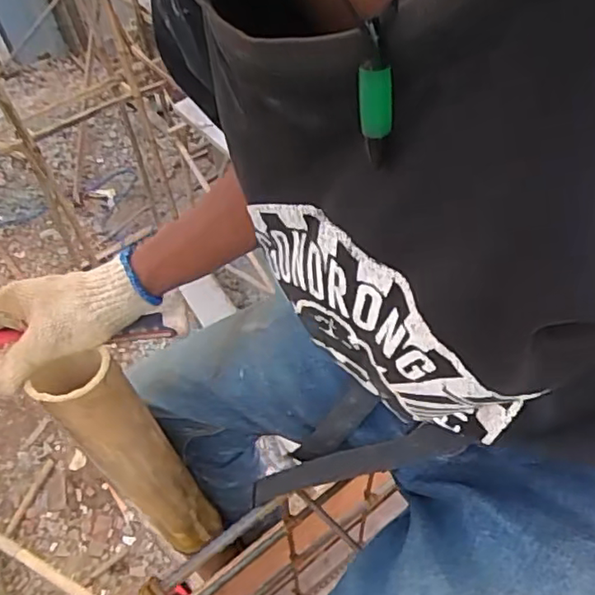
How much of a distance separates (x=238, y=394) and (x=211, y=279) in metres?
0.111

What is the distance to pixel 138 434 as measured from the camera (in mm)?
528

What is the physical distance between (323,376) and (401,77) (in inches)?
13.39

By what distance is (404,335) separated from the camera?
0.264 m

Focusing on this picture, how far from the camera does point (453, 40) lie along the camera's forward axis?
185 millimetres

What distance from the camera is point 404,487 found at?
0.471 metres

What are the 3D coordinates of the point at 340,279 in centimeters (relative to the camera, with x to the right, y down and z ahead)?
(2.0, -0.8, 28.5)

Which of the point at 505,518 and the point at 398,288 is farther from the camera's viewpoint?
the point at 505,518

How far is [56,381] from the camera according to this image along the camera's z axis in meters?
0.473

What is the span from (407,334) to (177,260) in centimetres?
27.6

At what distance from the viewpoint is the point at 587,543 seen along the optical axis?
0.368 m

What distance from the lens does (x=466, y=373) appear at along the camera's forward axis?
0.245m

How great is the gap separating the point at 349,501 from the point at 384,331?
54.4cm

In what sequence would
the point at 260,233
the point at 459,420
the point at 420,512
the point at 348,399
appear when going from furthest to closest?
1. the point at 348,399
2. the point at 420,512
3. the point at 459,420
4. the point at 260,233

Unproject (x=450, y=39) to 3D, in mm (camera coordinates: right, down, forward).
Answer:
(47, -79, 186)

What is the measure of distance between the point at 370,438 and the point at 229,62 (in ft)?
1.083

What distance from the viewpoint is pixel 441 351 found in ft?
0.806

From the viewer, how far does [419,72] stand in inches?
7.85

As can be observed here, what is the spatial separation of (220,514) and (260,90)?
650 millimetres

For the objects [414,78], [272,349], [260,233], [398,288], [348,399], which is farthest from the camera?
[272,349]

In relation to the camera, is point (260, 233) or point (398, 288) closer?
point (398, 288)

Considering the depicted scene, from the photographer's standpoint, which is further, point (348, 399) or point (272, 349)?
point (272, 349)

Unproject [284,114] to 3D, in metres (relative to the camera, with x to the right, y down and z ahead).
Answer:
(-0.005, -0.076, 0.253)
